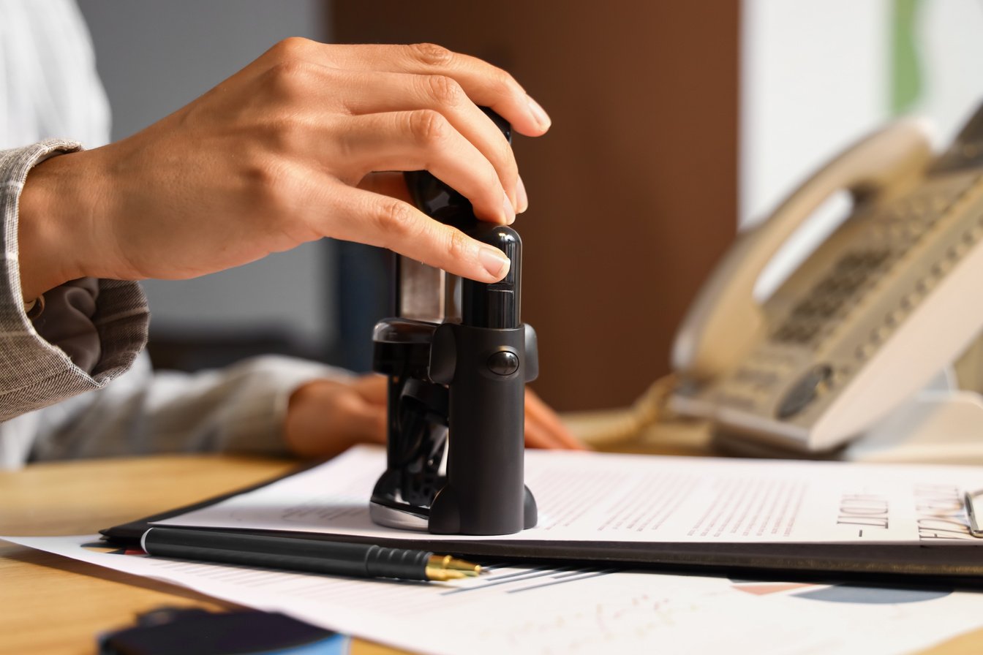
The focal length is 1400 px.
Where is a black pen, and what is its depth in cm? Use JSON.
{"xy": [302, 554], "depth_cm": 42.8}
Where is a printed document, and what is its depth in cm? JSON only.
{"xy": [645, 499], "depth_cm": 51.4}
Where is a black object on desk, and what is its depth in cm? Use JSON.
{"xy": [455, 385], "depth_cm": 44.8}
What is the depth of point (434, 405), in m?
0.47
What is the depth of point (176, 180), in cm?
45.9
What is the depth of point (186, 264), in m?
0.47
